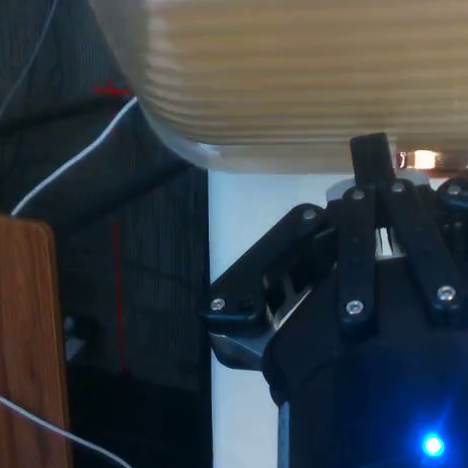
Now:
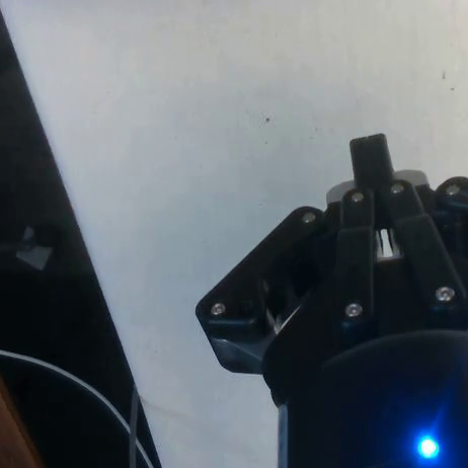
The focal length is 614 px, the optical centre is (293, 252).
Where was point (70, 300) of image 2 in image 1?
[89, 394]
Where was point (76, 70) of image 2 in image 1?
[259, 228]
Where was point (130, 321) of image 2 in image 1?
[229, 435]
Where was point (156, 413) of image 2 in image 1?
out of view
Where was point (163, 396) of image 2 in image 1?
out of view
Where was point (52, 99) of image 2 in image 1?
[231, 245]
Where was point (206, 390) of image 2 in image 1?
out of view
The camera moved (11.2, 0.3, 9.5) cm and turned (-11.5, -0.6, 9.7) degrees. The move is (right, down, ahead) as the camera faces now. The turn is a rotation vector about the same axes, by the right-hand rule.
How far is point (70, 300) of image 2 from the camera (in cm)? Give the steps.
In image 1: (89, 394)
Lens distortion: small
Without the rotation = (89, 394) rotated by (11.5, 0.6, -9.7) degrees = (118, 299)
Parallax in x = 118 - 70 = 48 px
Pixels from centre = 118 - 293 = -175 px
Depth = (focal length * move right - pixels from centre * move ahead) / parallax = (614 * 11.2 - (-175) * 9.5) / 48 = (6876.8 - (-1662.5)) / 48 = 8539.3 / 48 = 177.9 cm
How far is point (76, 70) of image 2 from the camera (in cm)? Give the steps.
In image 1: (259, 228)
Lens distortion: small
Without the rotation = (259, 228) rotated by (11.5, 0.6, -9.7) degrees = (250, 108)
Parallax in x = 250 - 76 = 174 px
Pixels from centre = 250 - 293 = -43 px
Depth = (focal length * move right - pixels from centre * move ahead) / parallax = (614 * 11.2 - (-43) * 9.5) / 174 = (6876.8 - (-408.5)) / 174 = 7285.3 / 174 = 41.9 cm
